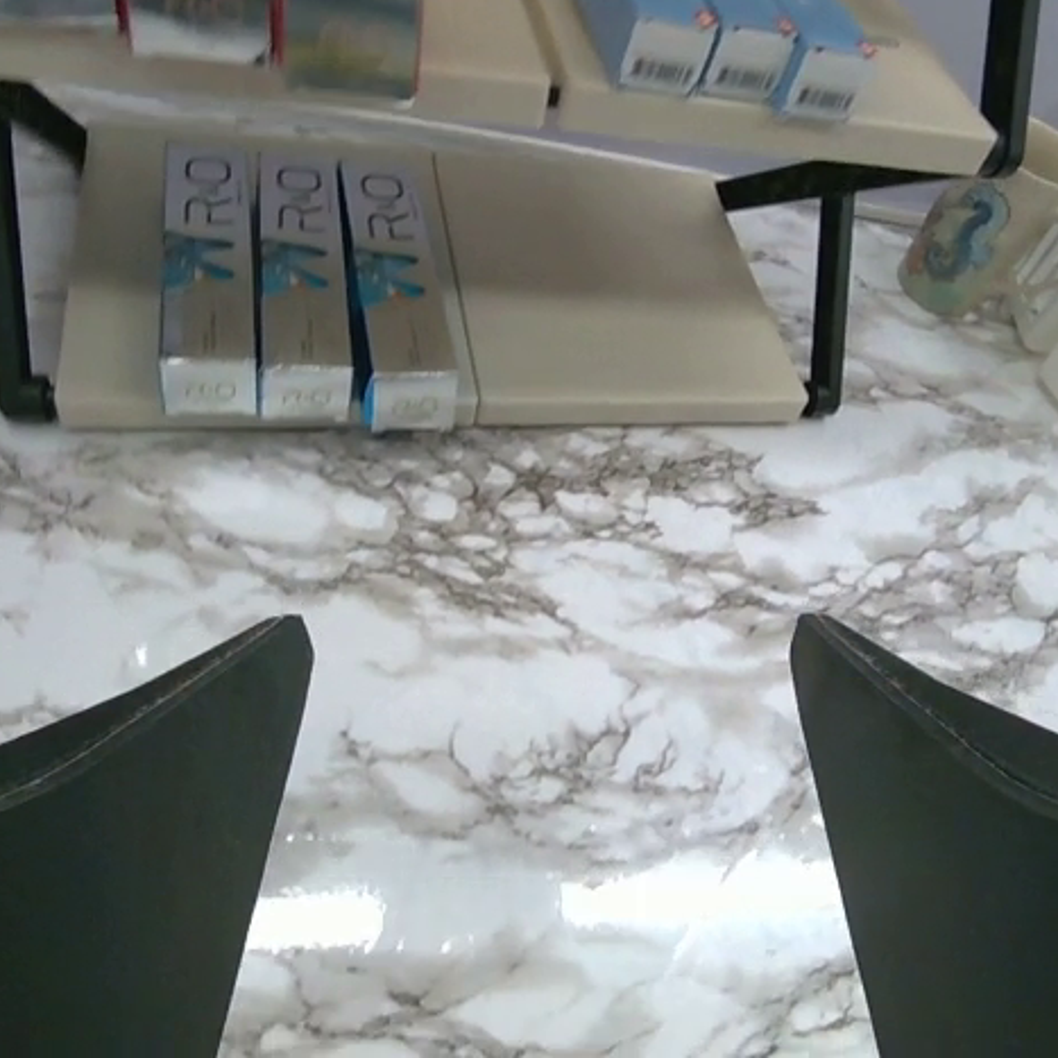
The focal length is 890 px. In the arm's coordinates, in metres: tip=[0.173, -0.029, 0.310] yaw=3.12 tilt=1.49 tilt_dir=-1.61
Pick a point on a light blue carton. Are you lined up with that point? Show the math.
Light blue carton: pixel (651, 26)
Going straight down, the gripper lands at: (390, 947)
Error right in the picture ≈ 0.044 m
Error up in the picture ≈ 0.302 m
Picture right, in the arm's axes = (cos(yaw), sin(yaw)) = (cos(3.12), sin(3.12)) = (-1.000, 0.022)
Picture up, in the arm's axes = (-sin(yaw), cos(yaw)) = (-0.022, -1.000)
Move = error right × picture right + error up × picture up = 0.044 × (-1.000, 0.022) + 0.302 × (-0.022, -1.000) = (-0.051, -0.301) m
New position = tip + move = (0.173, -0.029) + (-0.051, -0.301) = (0.122, -0.330) m
Distance to move = √((-0.051)² + (-0.301)²) = 0.305 m
Lined up (within 0.02 m)? 0.305 ≥ 0.02, so no
